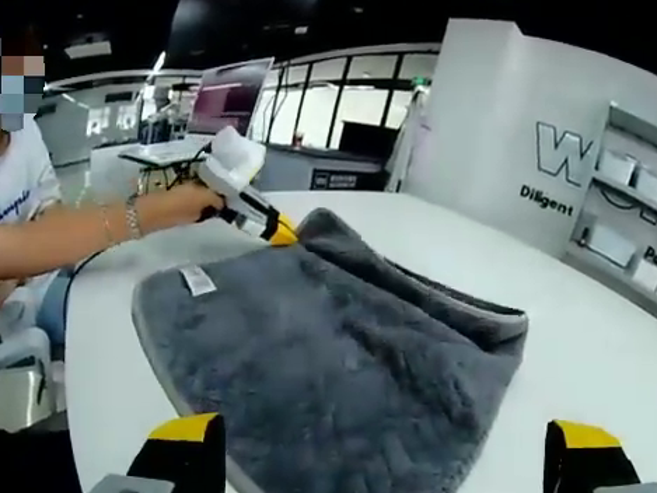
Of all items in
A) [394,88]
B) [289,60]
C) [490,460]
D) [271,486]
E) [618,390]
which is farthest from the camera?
[289,60]

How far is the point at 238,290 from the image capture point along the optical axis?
337 millimetres

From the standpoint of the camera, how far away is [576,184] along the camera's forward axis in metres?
1.809

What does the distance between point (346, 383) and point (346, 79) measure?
4.749m

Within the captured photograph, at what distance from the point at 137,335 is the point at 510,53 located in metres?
3.085

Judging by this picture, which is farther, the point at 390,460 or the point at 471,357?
the point at 471,357

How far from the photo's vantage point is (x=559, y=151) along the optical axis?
6.188 ft

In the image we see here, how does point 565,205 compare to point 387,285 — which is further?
point 565,205

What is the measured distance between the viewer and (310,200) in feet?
2.735

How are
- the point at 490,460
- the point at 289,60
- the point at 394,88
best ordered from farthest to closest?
1. the point at 289,60
2. the point at 394,88
3. the point at 490,460

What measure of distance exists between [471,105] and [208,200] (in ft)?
8.766

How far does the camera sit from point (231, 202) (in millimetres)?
389

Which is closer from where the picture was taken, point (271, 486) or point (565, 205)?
point (271, 486)

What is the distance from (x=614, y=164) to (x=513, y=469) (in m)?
2.256

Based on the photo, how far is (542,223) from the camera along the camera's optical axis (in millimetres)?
2079

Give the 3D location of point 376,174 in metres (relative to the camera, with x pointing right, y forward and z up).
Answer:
(0.443, 2.799, 0.706)

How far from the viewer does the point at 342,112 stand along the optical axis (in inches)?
166.14

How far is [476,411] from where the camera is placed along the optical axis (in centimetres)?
18.3

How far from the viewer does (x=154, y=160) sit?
54.7 centimetres

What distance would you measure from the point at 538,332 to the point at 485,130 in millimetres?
2451

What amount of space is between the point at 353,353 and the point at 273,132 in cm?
581.3

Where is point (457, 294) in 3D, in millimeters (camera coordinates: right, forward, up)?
(151, 322, -55)

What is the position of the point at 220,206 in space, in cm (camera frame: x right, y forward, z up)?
(-14.8, 38.7, 5.7)
